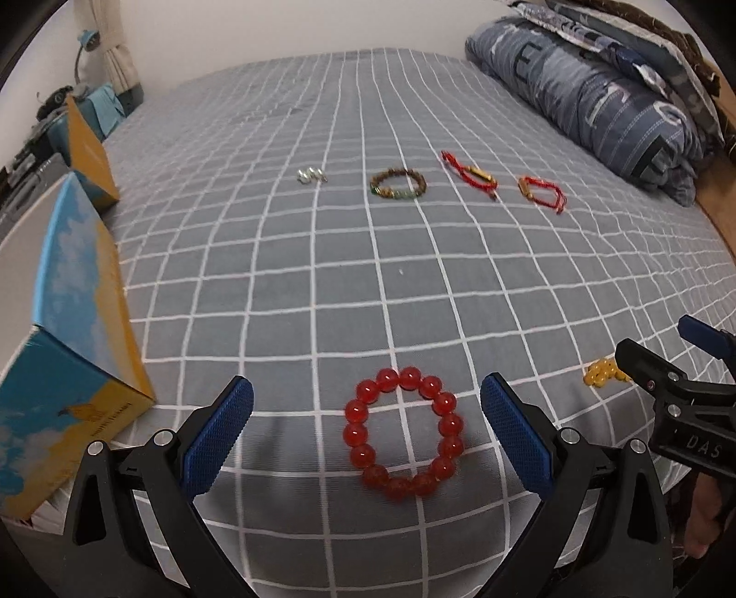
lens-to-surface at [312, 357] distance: 17.4 cm.
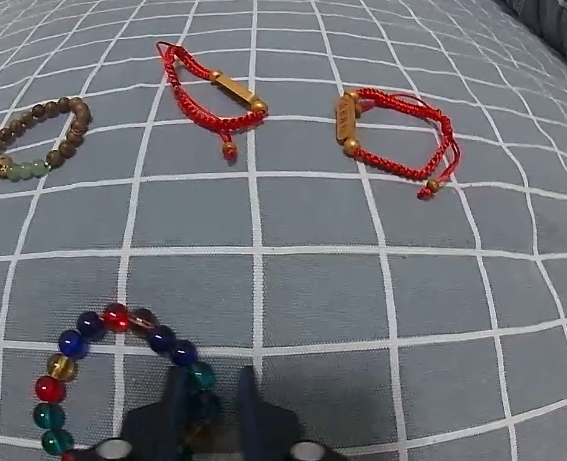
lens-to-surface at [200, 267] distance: 13.2 cm.
